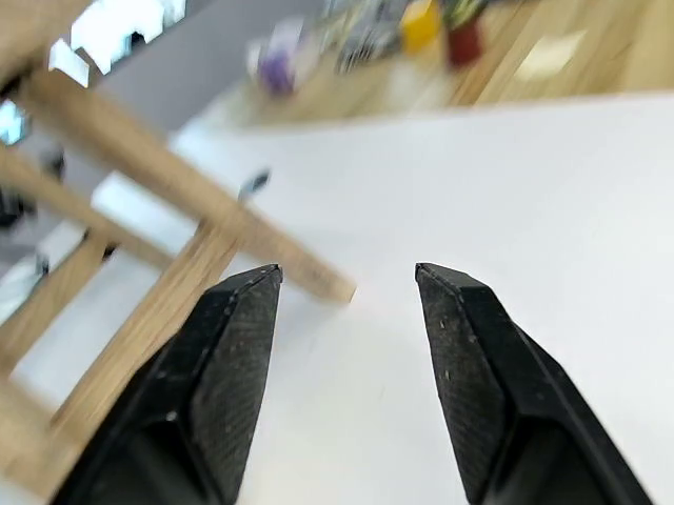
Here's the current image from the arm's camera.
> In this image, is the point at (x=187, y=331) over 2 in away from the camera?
yes
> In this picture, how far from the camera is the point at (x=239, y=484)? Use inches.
Looks like 3 in.
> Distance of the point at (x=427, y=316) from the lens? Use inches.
Its depth is about 4 in.
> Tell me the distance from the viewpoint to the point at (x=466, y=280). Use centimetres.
The depth is 8 cm.
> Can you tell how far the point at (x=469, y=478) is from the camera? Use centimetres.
I'd estimate 7 cm.
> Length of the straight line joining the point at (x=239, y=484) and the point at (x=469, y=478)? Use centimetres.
About 5 cm, straight-line.
